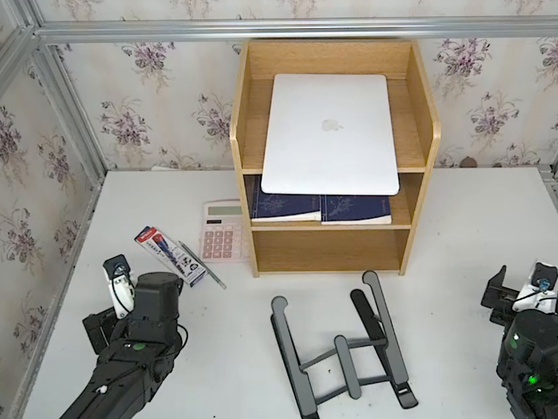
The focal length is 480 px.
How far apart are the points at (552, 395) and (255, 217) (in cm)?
55.1
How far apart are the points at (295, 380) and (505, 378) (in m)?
0.341
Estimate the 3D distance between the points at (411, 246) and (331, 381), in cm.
29.6
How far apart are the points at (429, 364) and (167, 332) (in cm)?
48.1
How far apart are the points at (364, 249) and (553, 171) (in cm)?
59.0
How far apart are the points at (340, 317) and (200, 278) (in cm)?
30.5
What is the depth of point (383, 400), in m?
0.864
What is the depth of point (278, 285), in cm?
101.6
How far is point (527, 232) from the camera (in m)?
1.116
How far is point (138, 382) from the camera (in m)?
0.574
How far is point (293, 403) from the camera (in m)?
0.854
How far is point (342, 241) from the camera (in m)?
1.071
